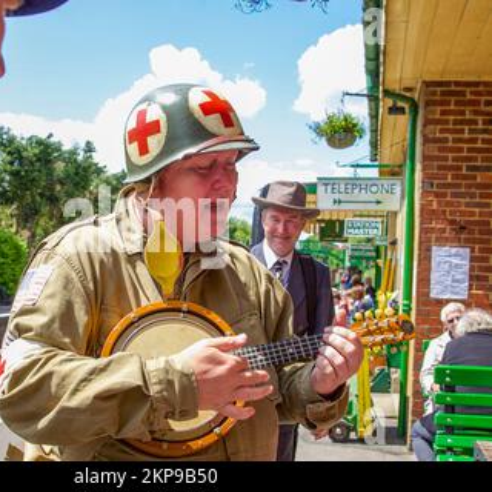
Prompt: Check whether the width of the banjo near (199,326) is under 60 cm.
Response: yes

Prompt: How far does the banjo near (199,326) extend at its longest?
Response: About 62 cm.

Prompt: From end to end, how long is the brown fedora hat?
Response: My estimate is 25 cm.

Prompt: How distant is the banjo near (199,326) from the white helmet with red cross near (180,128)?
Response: About 41 cm.

